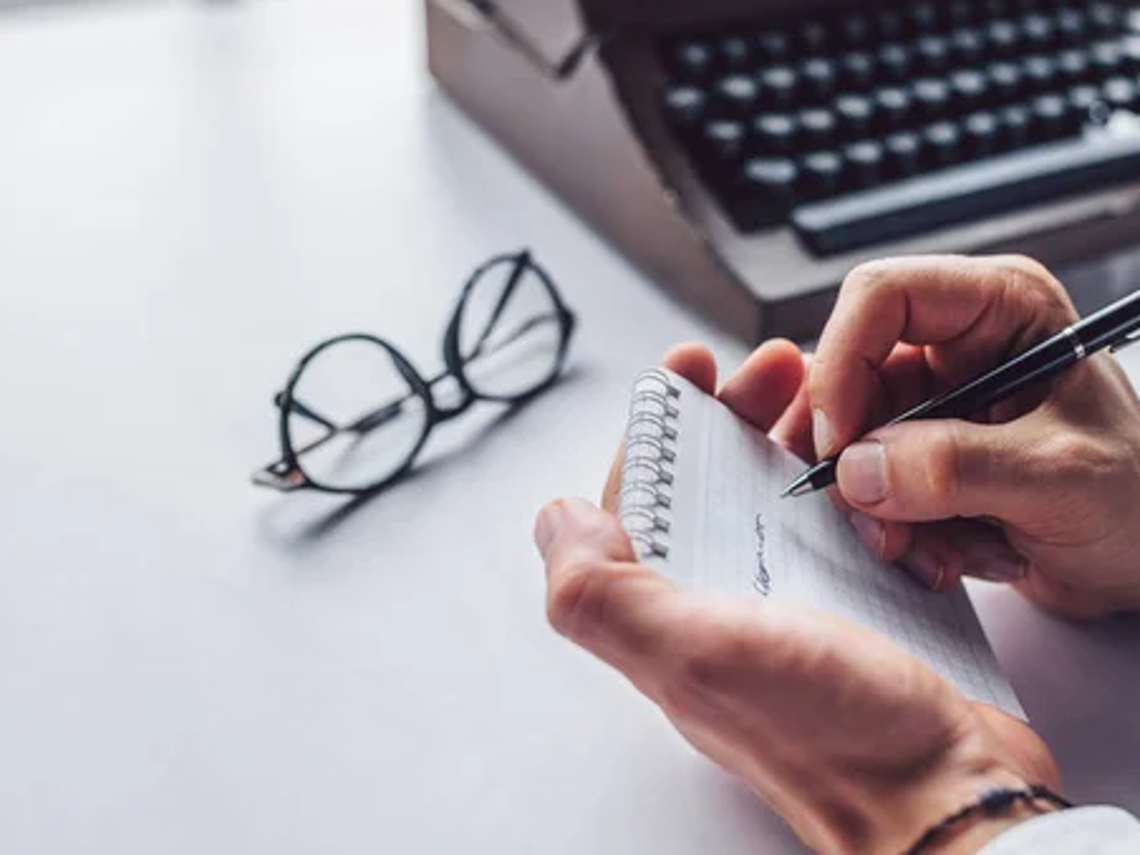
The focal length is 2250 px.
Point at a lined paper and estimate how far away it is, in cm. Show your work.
Position in the image: (803, 546)
Edge pixels: (677, 460), (1020, 707)
Size in pixels = sqrt((1020 - 677)^2 + (707 - 460)^2) = 423 px
True size: about 10.7 cm
Depth = focal length * true size / size in pixels = 2250 * 10.7 / 423 = 56.9 cm
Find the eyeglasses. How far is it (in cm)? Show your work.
Position in the image: (412, 404)
Edge pixels: (253, 477), (561, 301)
Size in pixels = sqrt((561 - 253)^2 + (477 - 301)^2) = 355 px
True size: about 10.7 cm
Depth = focal length * true size / size in pixels = 2250 * 10.7 / 355 = 67.8 cm
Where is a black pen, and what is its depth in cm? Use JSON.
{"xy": [1085, 339], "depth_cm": 58.3}
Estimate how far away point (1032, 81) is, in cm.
80.3
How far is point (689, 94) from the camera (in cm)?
74.3
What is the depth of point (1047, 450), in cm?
57.1
